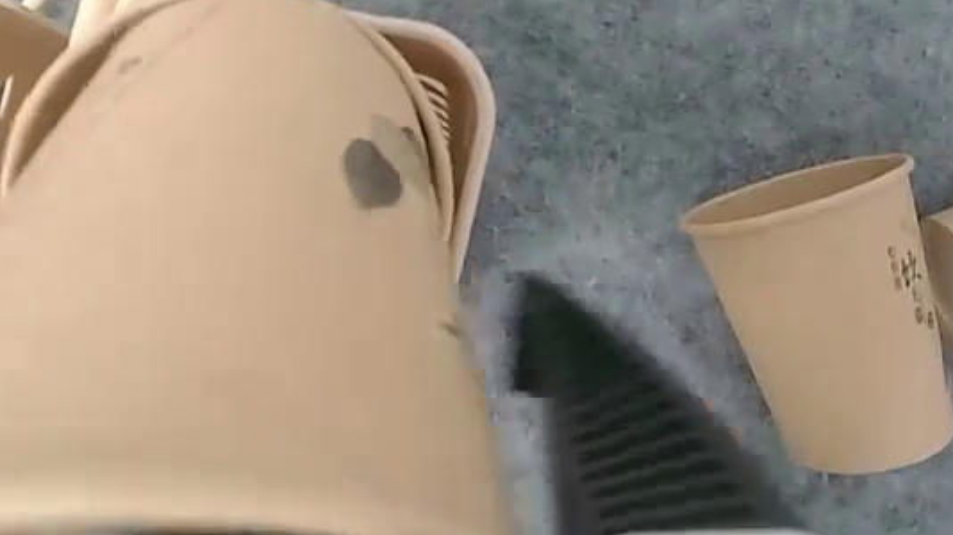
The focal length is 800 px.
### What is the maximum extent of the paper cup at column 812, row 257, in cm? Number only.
10.2

